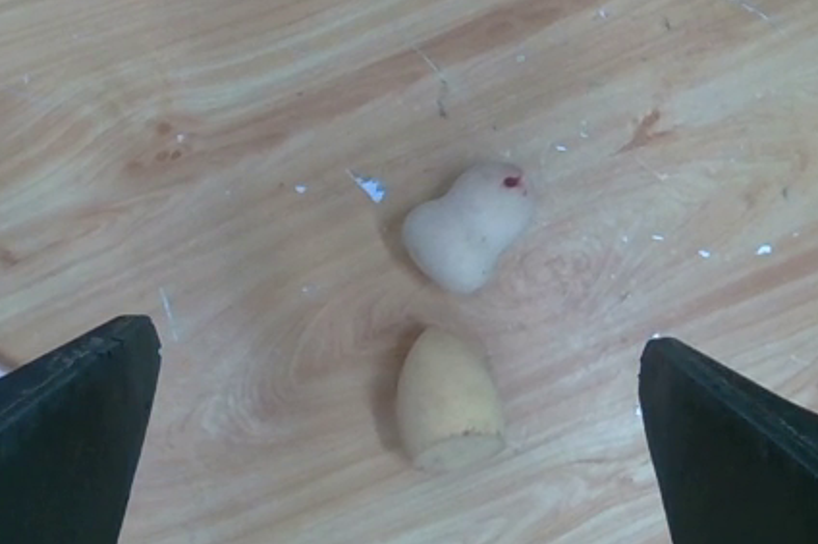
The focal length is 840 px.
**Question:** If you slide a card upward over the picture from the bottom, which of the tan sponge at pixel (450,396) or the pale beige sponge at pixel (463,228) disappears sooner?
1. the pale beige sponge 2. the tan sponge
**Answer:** 2

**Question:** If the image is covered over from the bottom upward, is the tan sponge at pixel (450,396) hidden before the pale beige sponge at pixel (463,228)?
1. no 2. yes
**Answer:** 2

